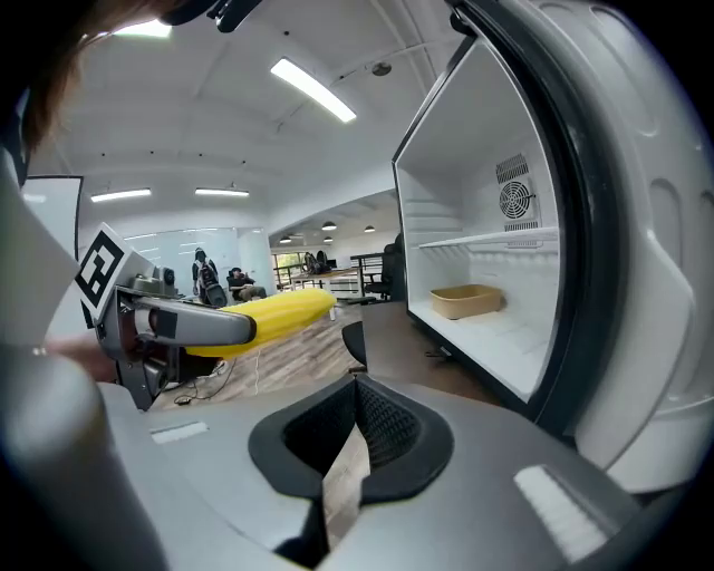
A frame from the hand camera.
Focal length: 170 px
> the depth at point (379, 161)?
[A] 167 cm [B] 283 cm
[B] 283 cm
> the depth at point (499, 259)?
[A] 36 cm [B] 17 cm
[A] 36 cm
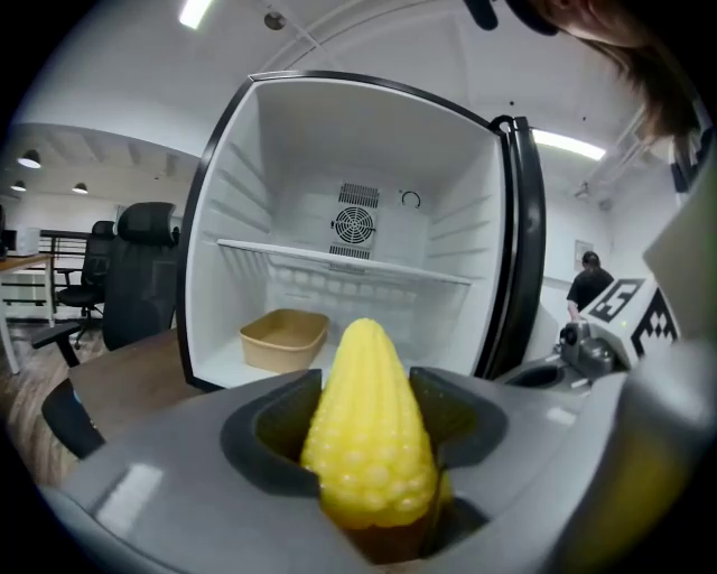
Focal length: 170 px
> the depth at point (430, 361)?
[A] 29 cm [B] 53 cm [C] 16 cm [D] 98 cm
[A] 29 cm
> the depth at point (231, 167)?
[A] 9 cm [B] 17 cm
[B] 17 cm
